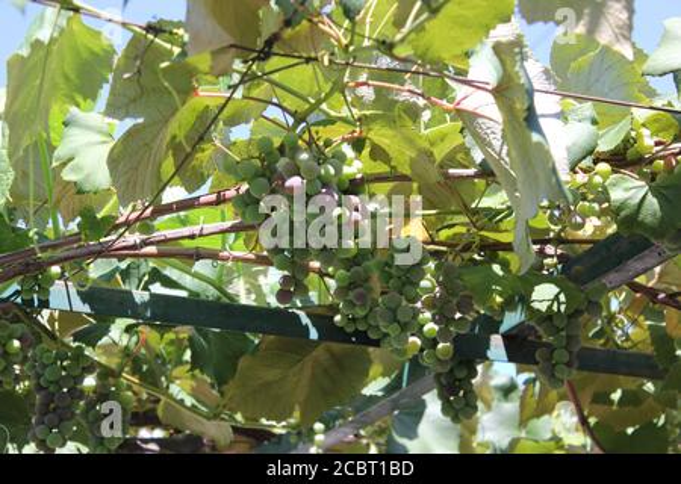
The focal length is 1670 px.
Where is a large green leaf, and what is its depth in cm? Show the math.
Location: (516, 129)
Edge pixels: (498, 29), (531, 262)
Size in pixels = sqrt((531 - 498)^2 + (262 - 29)^2) = 235 px
True size: about 19.3 cm
Distance = focal length * true size / size in pixels = 1670 * 19.3 / 235 = 137.2 cm
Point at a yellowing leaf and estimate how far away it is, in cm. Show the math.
Location: (195, 424)
Edge pixels: (158, 407), (230, 439)
Size in pixels = sqrt((230 - 158)^2 + (439 - 407)^2) = 79 px
True size: about 10.0 cm
Distance = focal length * true size / size in pixels = 1670 * 10.0 / 79 = 211.4 cm
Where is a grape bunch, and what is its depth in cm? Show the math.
Location: (289, 183)
Edge pixels: (285, 304), (294, 133)
Size in pixels = sqrt((294 - 285)^2 + (304 - 133)^2) = 171 px
True size: about 14.9 cm
Distance = focal length * true size / size in pixels = 1670 * 14.9 / 171 = 145.5 cm
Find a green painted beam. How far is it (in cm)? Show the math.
Location: (309, 328)
Edge pixels: (32, 306), (659, 369)
Size in pixels = sqrt((659 - 32)^2 + (369 - 306)^2) = 630 px
True size: about 65.9 cm
Distance = focal length * true size / size in pixels = 1670 * 65.9 / 630 = 174.7 cm
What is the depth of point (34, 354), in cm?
179.7
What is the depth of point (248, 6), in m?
1.37
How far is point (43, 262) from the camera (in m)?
1.68
